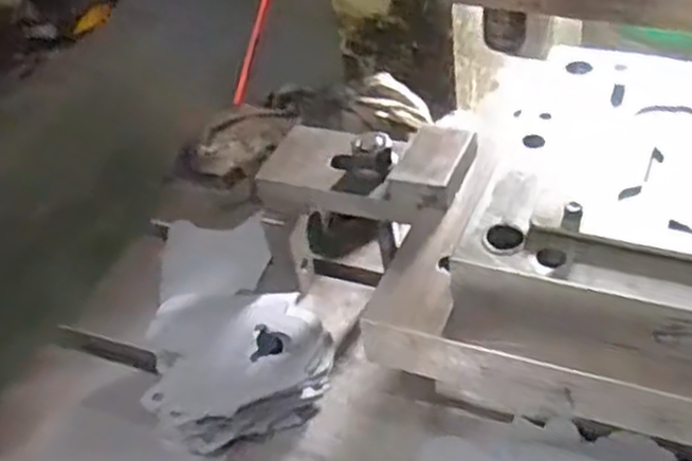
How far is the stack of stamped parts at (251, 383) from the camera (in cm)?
70.6
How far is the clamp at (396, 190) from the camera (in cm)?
68.6
